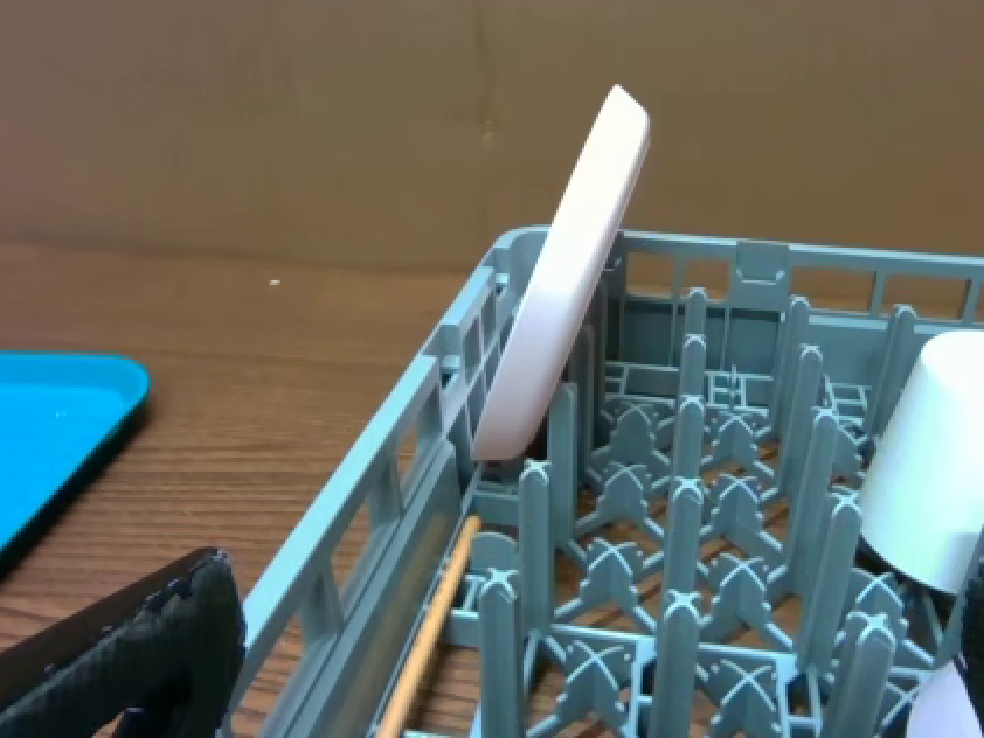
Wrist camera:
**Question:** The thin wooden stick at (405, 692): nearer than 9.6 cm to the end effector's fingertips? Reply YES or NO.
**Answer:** NO.

